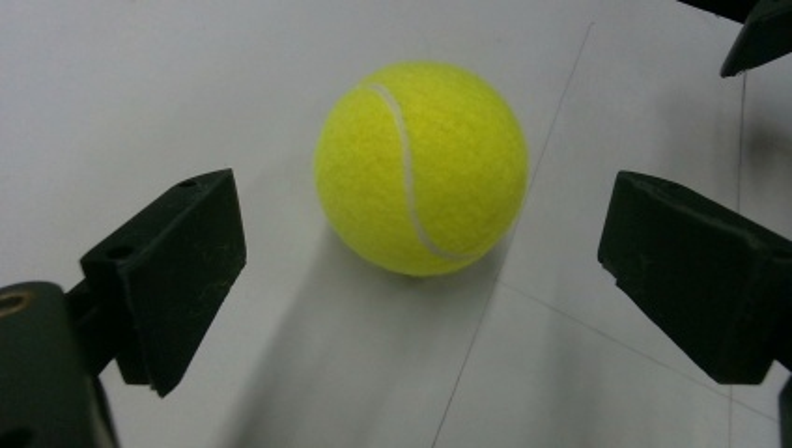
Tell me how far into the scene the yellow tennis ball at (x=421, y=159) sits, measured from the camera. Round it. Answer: 10 cm
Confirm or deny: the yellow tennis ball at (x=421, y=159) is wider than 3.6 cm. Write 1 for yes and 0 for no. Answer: 1
